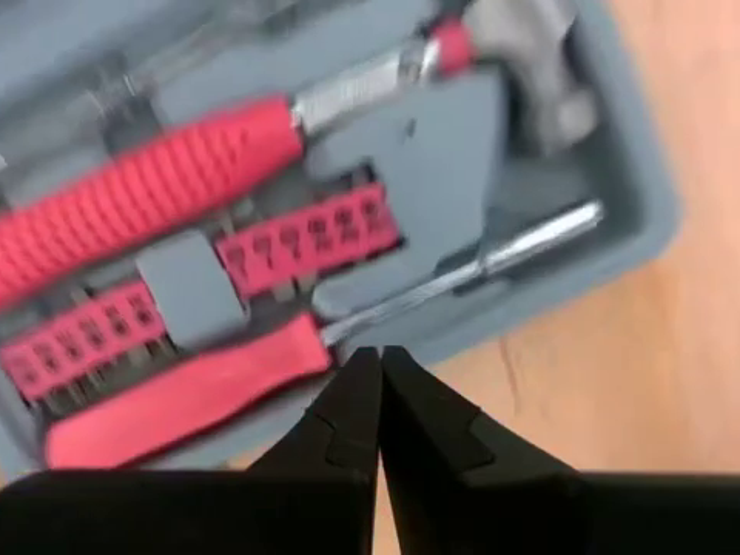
Q1. Quick one: how much further out is the hammer at [511, 54] than the point at [367, 437] in centimetres? Answer in JSON.
A1. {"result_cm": 6.8}

Q2. Which would the camera see as farther away: the point at [346, 131] or the point at [467, 450]? Answer in JSON.
A2. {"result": "point at [346, 131]"}

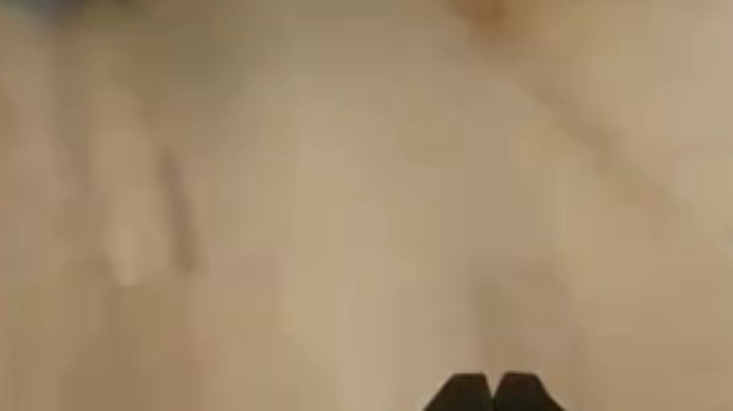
Q3. Which would the camera see as farther away: the point at [22, 331] or the point at [575, 4]? Answer in JSON.
A3. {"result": "point at [22, 331]"}

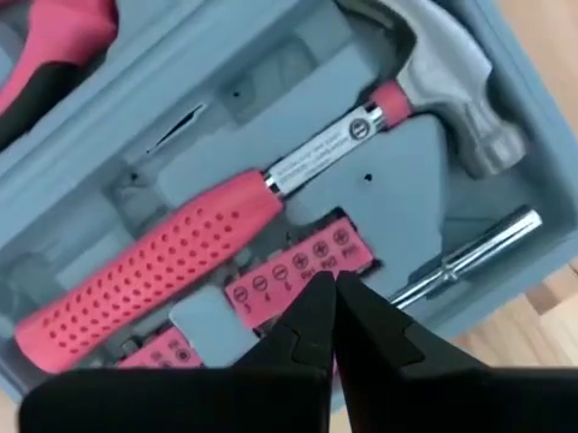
Q4. Which would the camera see as farther away: the point at [478, 337] or the pink-handled hammer at [183, 247]? Answer in JSON.
A4. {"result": "point at [478, 337]"}

